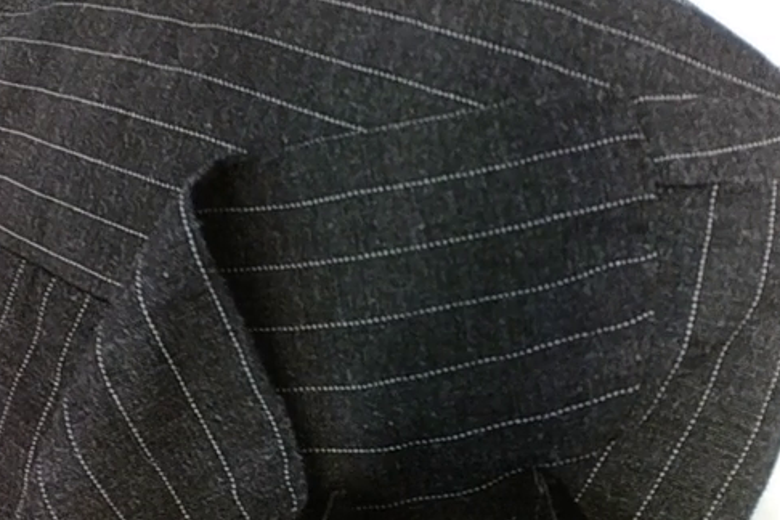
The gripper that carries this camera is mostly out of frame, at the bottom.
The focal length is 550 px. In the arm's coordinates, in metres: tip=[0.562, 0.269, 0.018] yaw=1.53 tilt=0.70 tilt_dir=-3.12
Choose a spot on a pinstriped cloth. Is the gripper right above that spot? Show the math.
Pinstriped cloth: pixel (379, 244)
Spot straight below the gripper: (434, 516)
Error right in the image: about -0.009 m
Error up in the image: about 0.051 m
Image right, in the arm's axes = (cos(yaw), sin(yaw)) = (cos(1.53), sin(1.53)) = (0.041, 0.999)
Image up, in the arm's axes = (-sin(yaw), cos(yaw)) = (-0.999, 0.041)
Move = error right * image right + error up * image up = -0.009 * (0.041, 0.999) + 0.051 * (-0.999, 0.041) = (-0.051, -0.007) m
Target = tip + move = (0.562, 0.269) + (-0.051, -0.007) = (0.511, 0.262) m
Length of the move = sqrt((-0.051)^2 + (-0.007)^2) = 0.051 m
Lined up (within 0.02 m)? 0.051 >= 0.02, so no
